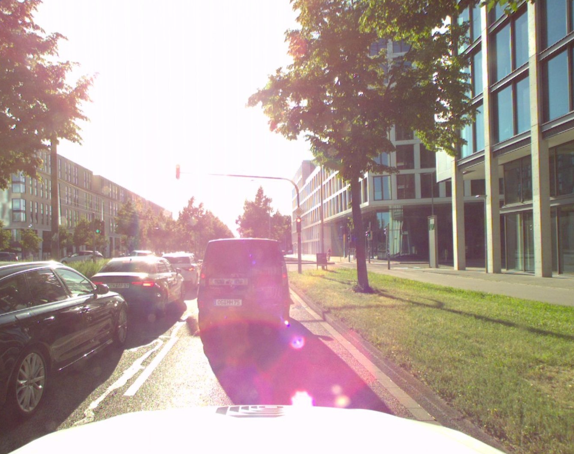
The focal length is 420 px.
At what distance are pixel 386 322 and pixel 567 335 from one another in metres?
2.69

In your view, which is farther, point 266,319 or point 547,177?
point 547,177

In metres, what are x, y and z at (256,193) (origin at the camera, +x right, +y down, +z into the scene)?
(-5.40, -5.37, 69.06)

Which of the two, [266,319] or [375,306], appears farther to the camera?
[375,306]

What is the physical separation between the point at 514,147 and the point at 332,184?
4783cm

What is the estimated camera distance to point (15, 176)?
583 inches

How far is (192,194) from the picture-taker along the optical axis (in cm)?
6891

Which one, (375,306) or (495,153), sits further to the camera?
(495,153)

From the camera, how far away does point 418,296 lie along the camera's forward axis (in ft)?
40.7

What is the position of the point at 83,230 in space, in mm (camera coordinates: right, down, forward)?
(-39309, 682, 75883)

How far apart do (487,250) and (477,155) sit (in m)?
6.13

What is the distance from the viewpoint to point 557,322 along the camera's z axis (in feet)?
27.0

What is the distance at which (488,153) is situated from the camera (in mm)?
26477

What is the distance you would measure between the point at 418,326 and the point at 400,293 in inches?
229

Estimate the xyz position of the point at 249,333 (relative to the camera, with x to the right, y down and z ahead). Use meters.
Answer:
(-0.73, 1.94, 7.56)

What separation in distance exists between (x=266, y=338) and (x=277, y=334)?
0.77 ft

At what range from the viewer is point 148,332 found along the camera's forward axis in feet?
24.7

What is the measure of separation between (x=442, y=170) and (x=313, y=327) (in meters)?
29.2

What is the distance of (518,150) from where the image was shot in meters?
24.7

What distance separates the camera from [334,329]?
802 centimetres

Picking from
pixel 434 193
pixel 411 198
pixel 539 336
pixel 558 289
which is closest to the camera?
pixel 539 336

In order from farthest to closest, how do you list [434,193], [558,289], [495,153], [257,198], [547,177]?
[257,198] > [434,193] > [495,153] > [547,177] > [558,289]

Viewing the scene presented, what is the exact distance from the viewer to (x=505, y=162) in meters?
28.0
